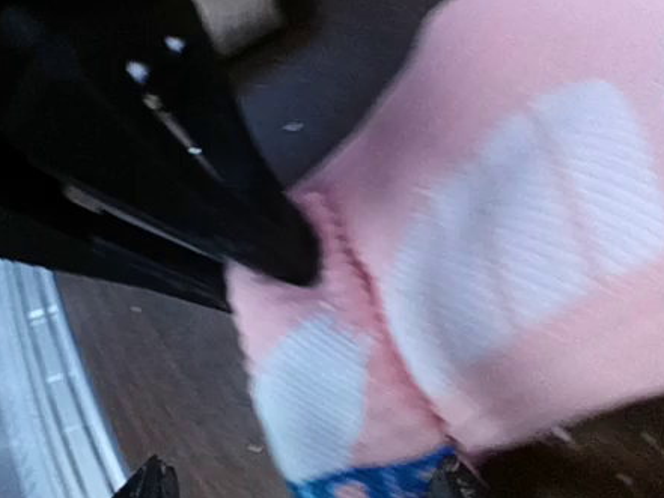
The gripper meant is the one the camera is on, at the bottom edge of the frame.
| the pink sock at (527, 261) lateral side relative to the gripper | right |
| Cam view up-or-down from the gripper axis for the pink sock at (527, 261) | up |
